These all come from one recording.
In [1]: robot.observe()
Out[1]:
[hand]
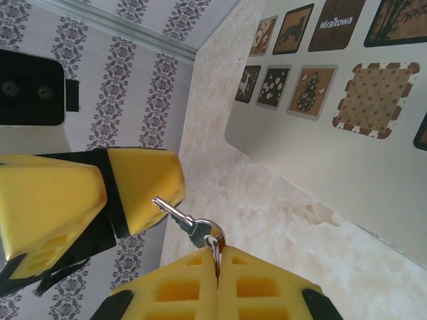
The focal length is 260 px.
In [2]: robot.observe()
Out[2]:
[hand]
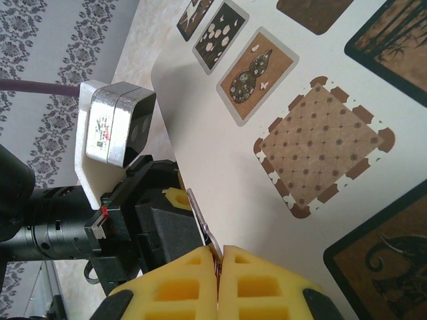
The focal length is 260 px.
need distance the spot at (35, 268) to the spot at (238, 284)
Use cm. Around 80.1 cm.
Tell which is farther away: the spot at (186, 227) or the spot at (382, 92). The spot at (186, 227).
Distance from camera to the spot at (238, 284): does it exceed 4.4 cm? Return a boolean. True
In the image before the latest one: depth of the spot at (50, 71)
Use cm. Around 16.2 cm.
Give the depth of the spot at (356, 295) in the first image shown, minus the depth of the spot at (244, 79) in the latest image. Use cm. 7.0 cm.
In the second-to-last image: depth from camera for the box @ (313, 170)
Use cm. Around 17.2 cm.
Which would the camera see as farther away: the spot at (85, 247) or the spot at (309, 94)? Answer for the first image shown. The spot at (309, 94).
